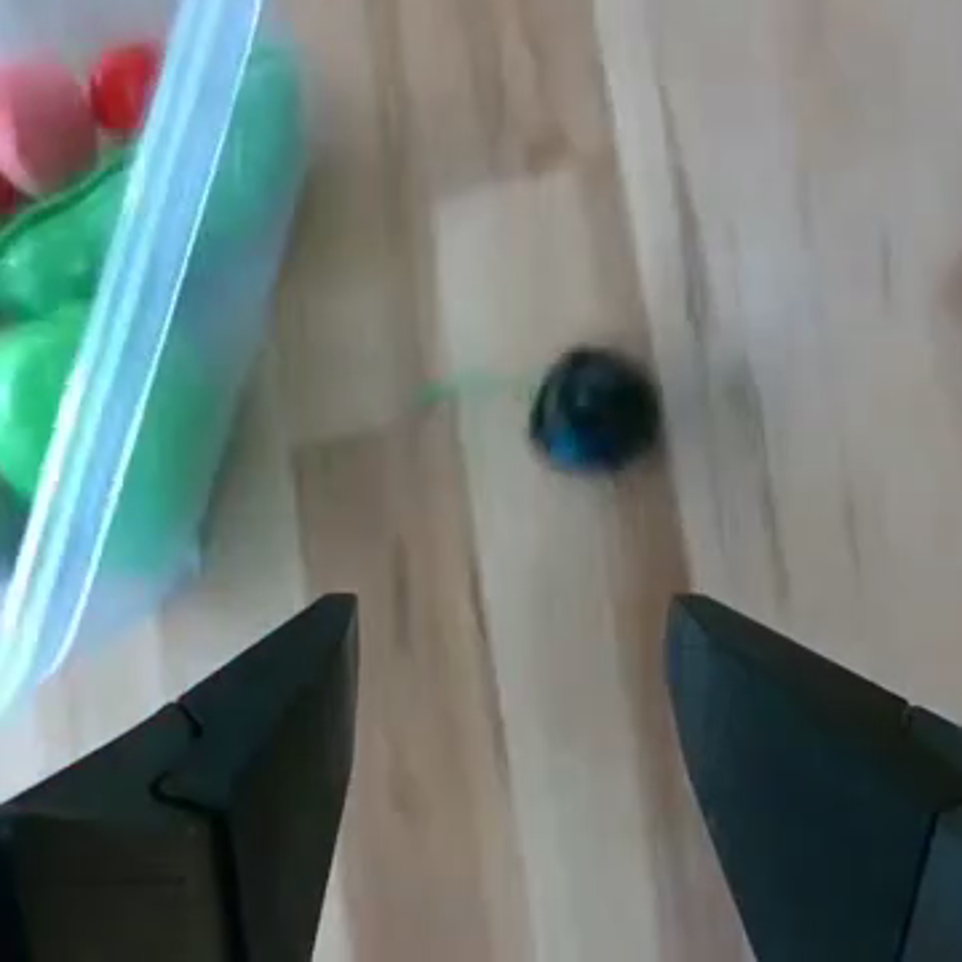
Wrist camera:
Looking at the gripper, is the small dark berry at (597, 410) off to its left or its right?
right
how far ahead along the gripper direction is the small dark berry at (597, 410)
0.067 metres
